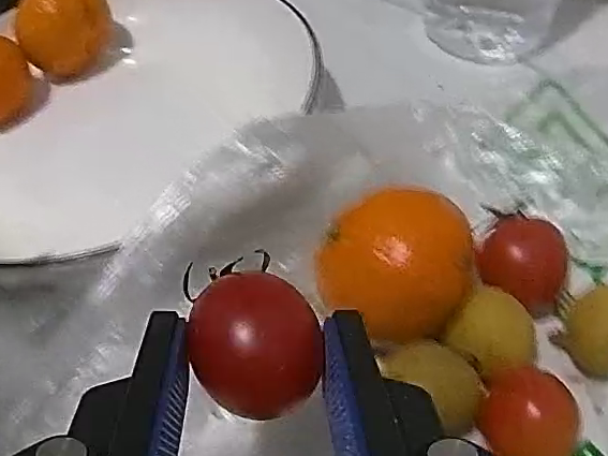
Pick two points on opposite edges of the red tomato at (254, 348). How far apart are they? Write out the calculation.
Physical span ≈ 2.7 cm
Edges: (254, 271), (254, 418)
Span in pixels = 418 - 271 = 147 px
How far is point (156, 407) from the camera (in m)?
0.09
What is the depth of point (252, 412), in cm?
11.1
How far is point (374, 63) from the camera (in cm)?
28.3
